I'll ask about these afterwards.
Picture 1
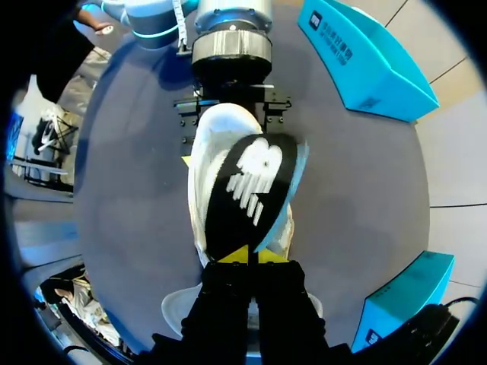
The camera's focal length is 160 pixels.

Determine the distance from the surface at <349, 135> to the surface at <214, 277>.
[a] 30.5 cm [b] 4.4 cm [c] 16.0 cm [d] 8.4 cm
[a]
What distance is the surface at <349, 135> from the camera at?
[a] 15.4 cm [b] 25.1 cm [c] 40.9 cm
[b]
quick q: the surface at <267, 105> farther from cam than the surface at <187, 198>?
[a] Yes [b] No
[b]
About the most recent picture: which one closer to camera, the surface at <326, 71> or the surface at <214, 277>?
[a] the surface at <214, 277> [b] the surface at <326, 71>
[a]
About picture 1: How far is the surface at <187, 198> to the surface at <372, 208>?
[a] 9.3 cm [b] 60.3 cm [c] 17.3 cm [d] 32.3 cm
[d]
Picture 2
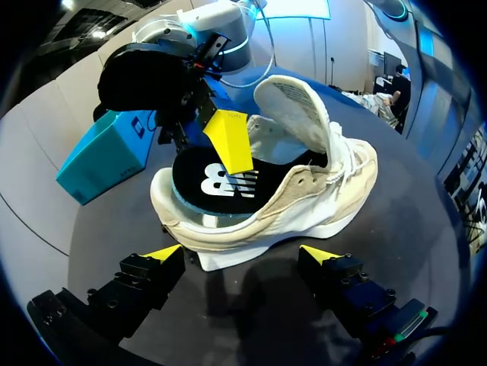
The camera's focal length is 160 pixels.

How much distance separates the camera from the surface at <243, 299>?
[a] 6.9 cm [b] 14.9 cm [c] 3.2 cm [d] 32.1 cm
[b]
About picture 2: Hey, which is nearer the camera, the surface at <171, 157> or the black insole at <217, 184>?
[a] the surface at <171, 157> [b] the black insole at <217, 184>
[b]
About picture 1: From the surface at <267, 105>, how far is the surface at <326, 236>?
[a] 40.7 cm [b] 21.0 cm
[b]
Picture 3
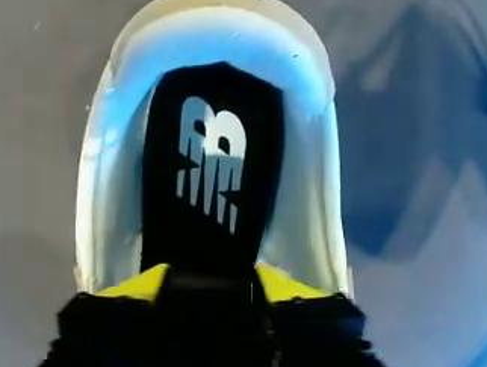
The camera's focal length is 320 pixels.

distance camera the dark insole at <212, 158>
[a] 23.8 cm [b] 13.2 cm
[b]
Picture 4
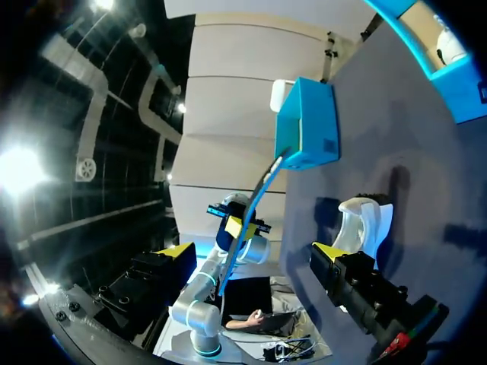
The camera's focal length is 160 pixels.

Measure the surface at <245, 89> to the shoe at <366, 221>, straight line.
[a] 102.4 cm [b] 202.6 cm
[b]
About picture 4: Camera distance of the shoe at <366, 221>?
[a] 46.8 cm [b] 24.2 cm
[b]
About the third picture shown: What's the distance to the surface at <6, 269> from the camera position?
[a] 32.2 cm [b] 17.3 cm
[b]
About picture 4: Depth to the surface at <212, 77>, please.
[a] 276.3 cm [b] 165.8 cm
[b]
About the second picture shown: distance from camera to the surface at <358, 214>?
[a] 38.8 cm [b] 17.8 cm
[b]
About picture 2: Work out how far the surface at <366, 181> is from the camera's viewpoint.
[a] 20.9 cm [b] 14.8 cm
[b]
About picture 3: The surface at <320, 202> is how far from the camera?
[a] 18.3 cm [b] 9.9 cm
[b]
